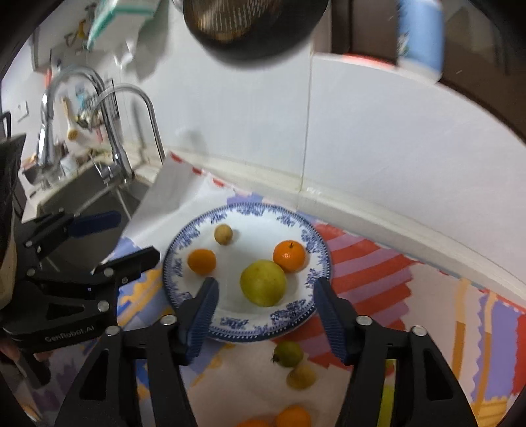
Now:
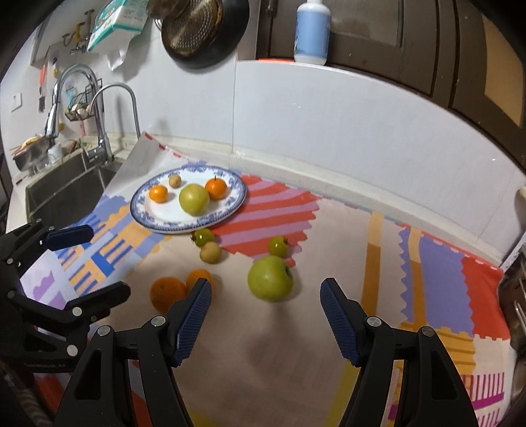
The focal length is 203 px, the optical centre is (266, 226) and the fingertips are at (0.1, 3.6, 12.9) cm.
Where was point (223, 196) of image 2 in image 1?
[301, 267]
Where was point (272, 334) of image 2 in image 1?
out of view
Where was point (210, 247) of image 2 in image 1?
[300, 367]
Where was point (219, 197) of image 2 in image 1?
[296, 270]
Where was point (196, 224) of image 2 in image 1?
[273, 327]
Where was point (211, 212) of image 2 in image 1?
[289, 299]
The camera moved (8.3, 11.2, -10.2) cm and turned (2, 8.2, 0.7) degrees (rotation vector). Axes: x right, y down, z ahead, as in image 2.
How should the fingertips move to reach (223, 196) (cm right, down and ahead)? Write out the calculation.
In image 1: (301, 267)
Lens distortion: small
Corrected for the turn = (301, 267) rotated by (-2, -8.2, -0.7) degrees = (272, 274)
Disparity in y = 274 - 196 = 78 px
Pixels from centre = 274 - 226 = 48 px
Depth = (focal length * move down - pixels from centre * move ahead) / disparity = (203 * 11.2 - 48 * (-10.2)) / 78 = (2273.6 - (-489.6)) / 78 = 2763.2 / 78 = 35.4 cm
Right of the camera ~ -7.7 cm
Down from the camera ~ -5.3 cm
From the fingertips = (right, down, depth) - fingertips = (-7.7, -5.3, 35.4) - (0.1, 3.6, 12.9) = (-7.8, -8.9, 22.5) cm
Between the fingers? no
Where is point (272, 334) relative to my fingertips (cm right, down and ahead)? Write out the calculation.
In image 1: out of view, so can't triangulate
Depth by eye ~ 18.8 cm
Right of the camera ~ 0.6 cm
Down from the camera ~ 11.2 cm
From the fingertips = (right, down, depth) - fingertips = (0.6, 11.2, 18.8) - (0.1, 3.6, 12.9) = (0.5, 7.6, 5.9) cm
Between the fingers? no
